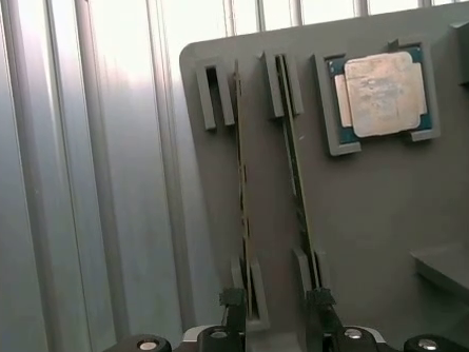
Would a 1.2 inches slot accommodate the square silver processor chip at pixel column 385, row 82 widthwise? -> No
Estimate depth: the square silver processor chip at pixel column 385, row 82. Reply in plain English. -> Its depth is about 8.9 inches.
